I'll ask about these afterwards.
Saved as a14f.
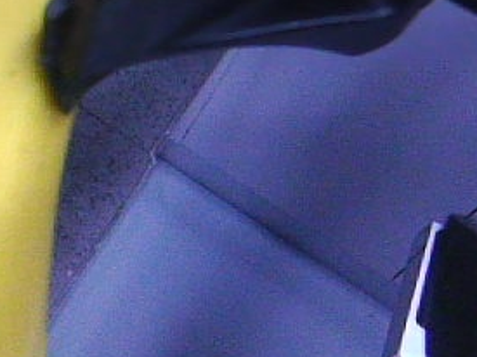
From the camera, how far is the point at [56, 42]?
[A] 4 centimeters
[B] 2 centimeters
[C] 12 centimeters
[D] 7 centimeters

C

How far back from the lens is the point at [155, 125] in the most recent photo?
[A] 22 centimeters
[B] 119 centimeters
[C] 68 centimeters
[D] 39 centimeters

D

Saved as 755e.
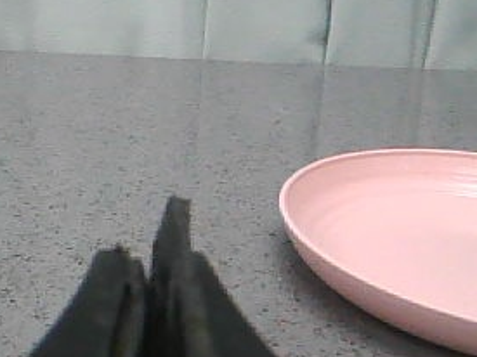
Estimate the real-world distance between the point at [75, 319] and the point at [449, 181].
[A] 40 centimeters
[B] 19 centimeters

A

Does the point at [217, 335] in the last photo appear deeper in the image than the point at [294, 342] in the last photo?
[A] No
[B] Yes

A

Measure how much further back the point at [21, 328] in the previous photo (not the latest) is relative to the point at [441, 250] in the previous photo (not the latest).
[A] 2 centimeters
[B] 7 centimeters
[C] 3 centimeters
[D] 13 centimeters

C

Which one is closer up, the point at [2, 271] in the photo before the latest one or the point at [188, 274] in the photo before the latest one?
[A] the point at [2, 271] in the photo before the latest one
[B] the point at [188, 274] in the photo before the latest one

A

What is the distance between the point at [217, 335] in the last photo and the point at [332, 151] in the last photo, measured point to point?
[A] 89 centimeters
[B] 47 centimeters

B

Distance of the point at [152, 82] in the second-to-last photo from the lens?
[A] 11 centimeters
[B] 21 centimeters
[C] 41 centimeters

C

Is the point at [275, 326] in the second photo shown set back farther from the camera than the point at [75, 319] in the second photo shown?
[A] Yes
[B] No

A

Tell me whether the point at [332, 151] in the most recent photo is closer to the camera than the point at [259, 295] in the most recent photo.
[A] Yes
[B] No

B

